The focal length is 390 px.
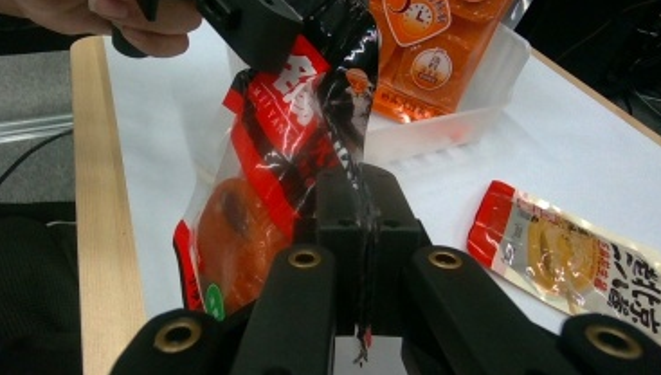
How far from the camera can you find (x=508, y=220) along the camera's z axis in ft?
0.963

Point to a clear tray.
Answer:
(472, 100)

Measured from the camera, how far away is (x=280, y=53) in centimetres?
13.0

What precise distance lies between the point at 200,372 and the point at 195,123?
32.6 centimetres

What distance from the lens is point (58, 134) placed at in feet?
3.885

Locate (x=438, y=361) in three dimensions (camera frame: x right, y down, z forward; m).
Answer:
(0.019, 0.030, 0.069)

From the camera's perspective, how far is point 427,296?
0.067 metres

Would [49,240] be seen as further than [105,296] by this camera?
Yes

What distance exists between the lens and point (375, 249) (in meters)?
0.079

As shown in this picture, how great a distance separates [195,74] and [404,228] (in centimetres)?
37.5

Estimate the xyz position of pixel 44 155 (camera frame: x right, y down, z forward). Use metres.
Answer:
(-0.856, -0.094, 1.122)

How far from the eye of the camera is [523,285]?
274mm

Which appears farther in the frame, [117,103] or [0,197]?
[0,197]

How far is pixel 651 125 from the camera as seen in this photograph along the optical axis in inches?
62.54

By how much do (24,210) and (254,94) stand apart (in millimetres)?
329

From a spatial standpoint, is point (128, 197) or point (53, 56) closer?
point (128, 197)

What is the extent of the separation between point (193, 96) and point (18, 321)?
0.750 ft

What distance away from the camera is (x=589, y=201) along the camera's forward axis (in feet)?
1.141
